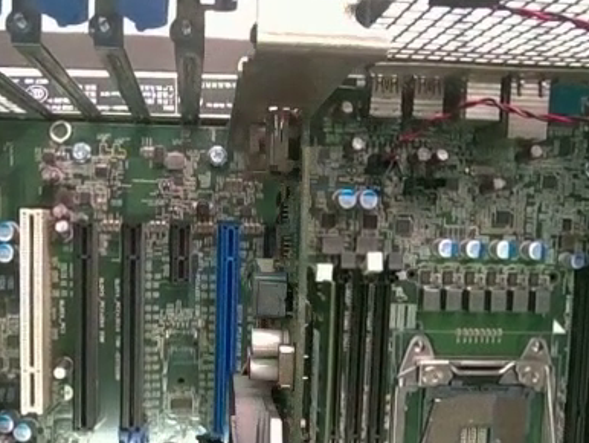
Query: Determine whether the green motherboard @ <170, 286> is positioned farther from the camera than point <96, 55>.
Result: Yes.
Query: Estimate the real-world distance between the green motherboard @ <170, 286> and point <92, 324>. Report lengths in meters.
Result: 0.04m.
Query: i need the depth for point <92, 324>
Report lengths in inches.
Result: 10in.
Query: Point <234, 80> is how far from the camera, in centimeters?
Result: 19cm.
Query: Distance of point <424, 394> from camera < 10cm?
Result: No.
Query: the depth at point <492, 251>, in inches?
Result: 11in.
